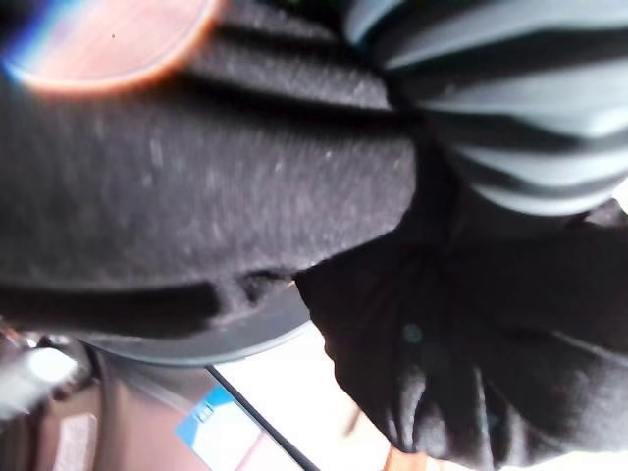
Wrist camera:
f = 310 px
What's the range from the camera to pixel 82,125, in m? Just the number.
0.061
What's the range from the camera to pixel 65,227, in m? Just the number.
0.069
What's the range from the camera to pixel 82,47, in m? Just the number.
0.064
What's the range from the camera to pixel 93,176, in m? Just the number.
0.065
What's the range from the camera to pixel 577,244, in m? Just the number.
0.071
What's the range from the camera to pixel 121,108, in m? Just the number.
0.062
